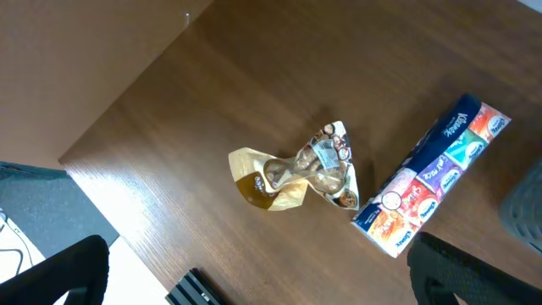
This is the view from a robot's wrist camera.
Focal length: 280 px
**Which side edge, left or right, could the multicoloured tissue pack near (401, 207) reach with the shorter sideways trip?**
Right

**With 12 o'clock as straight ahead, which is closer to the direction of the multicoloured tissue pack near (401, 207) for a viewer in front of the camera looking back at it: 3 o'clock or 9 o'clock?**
9 o'clock

